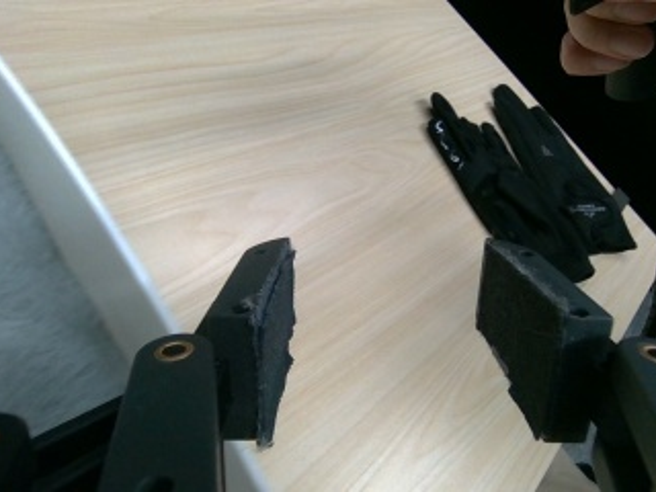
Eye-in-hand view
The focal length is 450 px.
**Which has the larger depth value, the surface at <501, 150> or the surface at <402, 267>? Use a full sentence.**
Comparing the surface at <402, 267> and the surface at <501, 150>, the more distant object is the surface at <501, 150>.

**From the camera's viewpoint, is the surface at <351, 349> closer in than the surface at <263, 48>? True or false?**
true

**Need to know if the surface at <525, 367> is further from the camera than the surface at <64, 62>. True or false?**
false

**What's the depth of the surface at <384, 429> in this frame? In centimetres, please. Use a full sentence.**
The surface at <384, 429> has a depth from the camera of 25.2 cm.

